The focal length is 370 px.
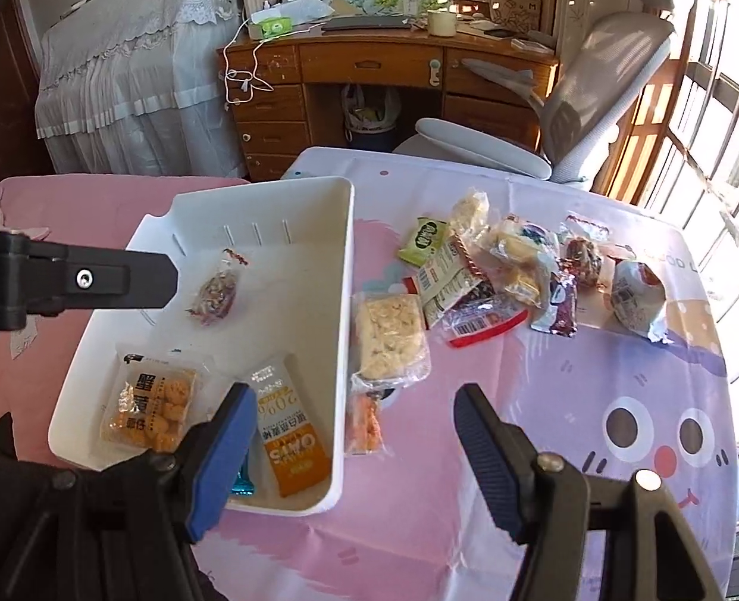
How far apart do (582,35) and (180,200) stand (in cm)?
104.4

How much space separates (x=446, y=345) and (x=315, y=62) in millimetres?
1120

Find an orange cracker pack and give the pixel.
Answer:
(154,408)

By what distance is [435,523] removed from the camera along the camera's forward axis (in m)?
0.242

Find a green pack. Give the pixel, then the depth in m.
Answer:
(422, 239), 0.406 m

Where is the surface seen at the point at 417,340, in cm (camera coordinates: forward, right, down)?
(31.3, 4.2, 3.5)

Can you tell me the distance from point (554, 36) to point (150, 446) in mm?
1431

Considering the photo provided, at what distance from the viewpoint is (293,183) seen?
1.221 ft

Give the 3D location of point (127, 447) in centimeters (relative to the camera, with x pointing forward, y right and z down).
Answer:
(24.4, -20.6, 12.8)

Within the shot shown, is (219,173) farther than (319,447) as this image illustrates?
Yes

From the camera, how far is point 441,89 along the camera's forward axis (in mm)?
1001

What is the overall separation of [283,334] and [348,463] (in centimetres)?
14.5

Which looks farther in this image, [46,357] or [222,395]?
[46,357]

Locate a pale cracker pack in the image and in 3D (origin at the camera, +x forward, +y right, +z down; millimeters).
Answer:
(390, 339), at (316, 18, 34)

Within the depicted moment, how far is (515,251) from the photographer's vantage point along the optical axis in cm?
36.7

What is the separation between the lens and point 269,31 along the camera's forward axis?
98.8 cm

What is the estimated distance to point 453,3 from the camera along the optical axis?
1.124 meters

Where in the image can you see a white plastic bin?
[342,301]

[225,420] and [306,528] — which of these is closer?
[225,420]

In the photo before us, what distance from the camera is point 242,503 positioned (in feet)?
0.816

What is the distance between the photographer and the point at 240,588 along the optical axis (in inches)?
8.19

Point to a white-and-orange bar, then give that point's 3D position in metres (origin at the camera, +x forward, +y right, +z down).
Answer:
[288, 438], at (0.271, -0.064, 0.110)
